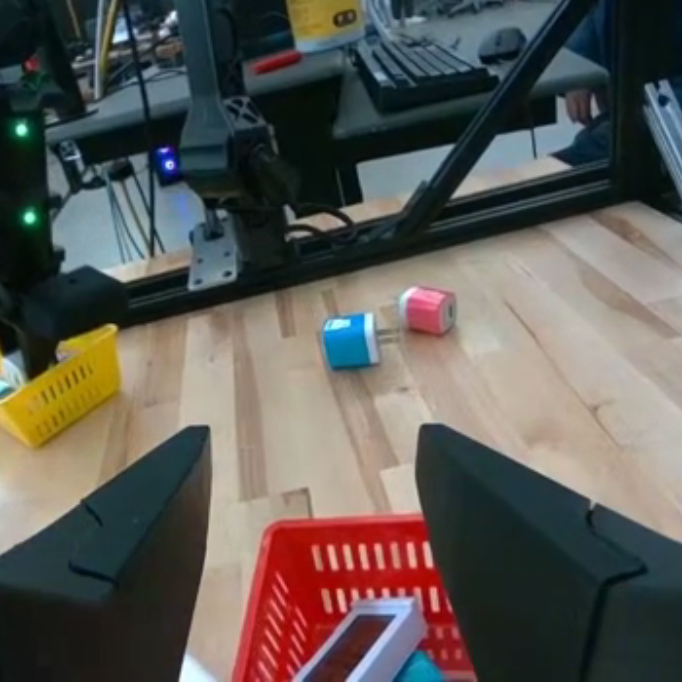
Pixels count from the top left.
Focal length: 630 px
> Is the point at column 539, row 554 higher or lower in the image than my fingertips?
Lower
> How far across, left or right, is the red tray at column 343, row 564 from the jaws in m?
Right by 0.026 meters
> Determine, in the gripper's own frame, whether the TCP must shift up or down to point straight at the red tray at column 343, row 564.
Down
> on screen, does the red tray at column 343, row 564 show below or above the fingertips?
Below
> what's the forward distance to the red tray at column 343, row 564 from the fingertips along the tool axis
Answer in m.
0.132 meters
